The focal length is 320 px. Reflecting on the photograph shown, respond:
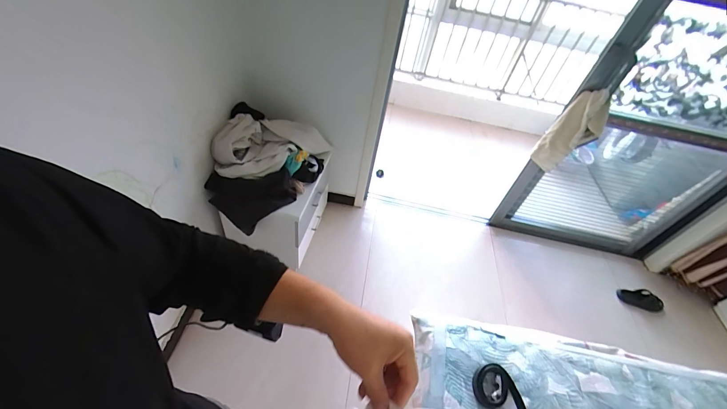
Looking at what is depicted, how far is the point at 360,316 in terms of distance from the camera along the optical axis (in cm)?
39.3

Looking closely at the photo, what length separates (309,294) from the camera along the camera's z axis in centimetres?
40.8

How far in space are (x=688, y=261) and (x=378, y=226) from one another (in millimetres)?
1867

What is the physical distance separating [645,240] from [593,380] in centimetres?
144.6

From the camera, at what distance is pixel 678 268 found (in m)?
1.942

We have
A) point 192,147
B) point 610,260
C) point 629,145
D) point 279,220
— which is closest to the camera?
point 192,147

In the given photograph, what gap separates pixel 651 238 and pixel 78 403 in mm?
2717

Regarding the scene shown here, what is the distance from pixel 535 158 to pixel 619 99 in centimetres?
42.6

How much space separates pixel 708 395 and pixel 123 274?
5.748 feet

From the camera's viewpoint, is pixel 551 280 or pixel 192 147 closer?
pixel 192 147

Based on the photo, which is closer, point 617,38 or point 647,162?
point 617,38

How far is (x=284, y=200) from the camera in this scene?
140.3 centimetres

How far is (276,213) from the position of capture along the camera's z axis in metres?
1.355

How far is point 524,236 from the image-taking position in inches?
83.43

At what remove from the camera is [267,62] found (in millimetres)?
1169

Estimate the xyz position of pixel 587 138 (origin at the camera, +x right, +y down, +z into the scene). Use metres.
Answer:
(1.079, -0.316, 1.530)

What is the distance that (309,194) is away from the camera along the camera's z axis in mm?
1494

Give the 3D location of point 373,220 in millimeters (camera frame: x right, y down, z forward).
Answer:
(64, 109, 2126)

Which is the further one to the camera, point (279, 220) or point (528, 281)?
point (528, 281)

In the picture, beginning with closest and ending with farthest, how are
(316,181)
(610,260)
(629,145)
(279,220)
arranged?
(279,220)
(316,181)
(610,260)
(629,145)

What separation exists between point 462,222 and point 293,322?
1.935 meters

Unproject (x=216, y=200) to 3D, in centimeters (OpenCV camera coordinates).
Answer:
(-65.5, -1.7, 141.4)

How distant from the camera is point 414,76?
264.8 cm
